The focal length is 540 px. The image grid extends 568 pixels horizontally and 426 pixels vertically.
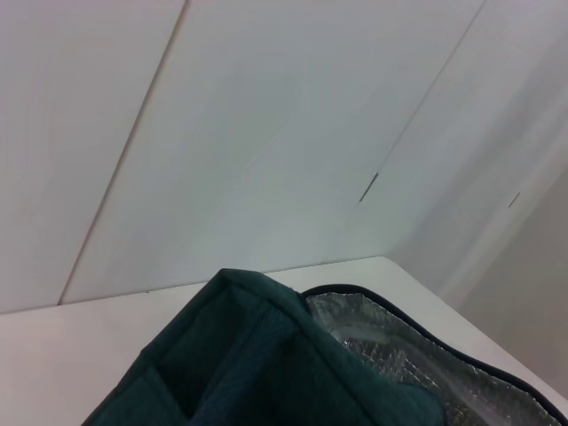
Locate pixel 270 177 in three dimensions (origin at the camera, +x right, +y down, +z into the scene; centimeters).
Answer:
(-0.8, -3.6, 51.0)

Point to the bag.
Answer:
(257, 365)

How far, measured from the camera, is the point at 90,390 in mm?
367

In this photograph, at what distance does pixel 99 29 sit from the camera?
0.298m

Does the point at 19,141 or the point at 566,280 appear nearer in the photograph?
the point at 19,141

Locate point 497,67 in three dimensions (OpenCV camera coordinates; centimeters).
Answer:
(29.2, -19.8, 72.9)

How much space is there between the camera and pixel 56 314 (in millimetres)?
408

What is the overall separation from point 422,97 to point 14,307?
47.2 centimetres

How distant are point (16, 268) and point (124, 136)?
0.114 metres

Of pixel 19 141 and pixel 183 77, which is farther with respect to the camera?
pixel 183 77

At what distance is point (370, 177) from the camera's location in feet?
2.182

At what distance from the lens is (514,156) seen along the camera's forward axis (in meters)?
1.071

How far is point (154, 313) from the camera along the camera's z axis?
46.9 cm

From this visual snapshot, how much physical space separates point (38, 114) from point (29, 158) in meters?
0.028

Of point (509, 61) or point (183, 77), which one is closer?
point (183, 77)

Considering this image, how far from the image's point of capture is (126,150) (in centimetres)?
36.5

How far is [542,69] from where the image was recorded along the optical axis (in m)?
0.867

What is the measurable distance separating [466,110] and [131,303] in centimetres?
52.6
